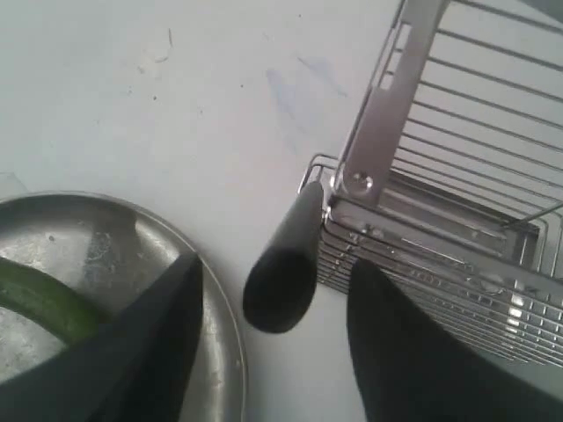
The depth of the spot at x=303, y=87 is 38.8 cm.
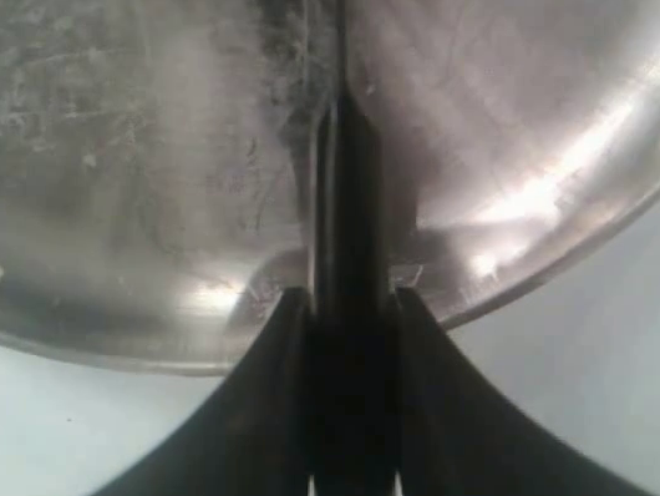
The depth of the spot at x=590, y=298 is 16.0 cm.
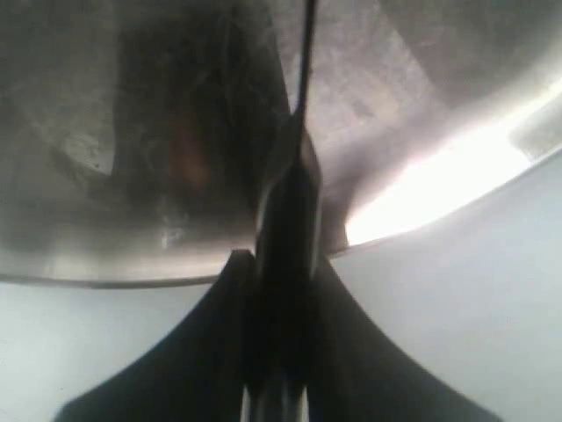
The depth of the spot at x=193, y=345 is 7.1 cm.
